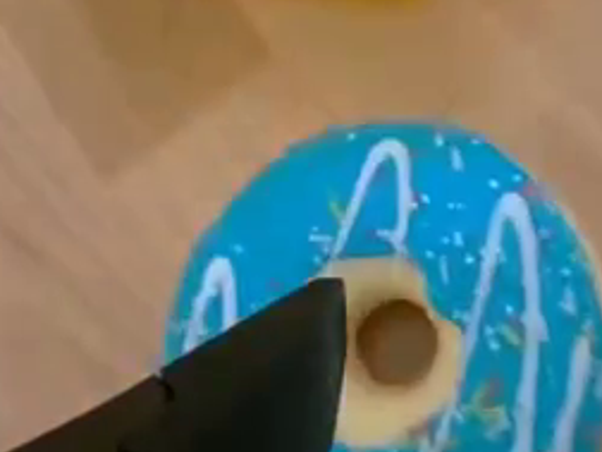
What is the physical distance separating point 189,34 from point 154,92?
1.6cm

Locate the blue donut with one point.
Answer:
[395,347]

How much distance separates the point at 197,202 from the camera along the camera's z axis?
7.08 inches

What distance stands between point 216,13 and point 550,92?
8.0cm

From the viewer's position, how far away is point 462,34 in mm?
171

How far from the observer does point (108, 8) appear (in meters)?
0.193

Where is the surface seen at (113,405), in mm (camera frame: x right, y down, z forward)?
(-16, 16, 74)

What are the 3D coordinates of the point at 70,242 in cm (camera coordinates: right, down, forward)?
(-4.9, 0.3, 18.5)

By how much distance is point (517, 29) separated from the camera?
0.168 meters

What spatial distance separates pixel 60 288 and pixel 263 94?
61mm

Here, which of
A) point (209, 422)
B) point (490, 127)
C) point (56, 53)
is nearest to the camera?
point (209, 422)

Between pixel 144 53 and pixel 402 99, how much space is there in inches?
2.43

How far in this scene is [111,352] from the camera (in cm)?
17.9

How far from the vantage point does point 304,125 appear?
176 mm

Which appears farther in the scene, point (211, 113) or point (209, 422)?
point (211, 113)

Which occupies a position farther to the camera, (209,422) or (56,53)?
(56,53)

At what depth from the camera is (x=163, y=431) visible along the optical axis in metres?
0.068

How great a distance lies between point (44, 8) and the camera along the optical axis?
19.8cm
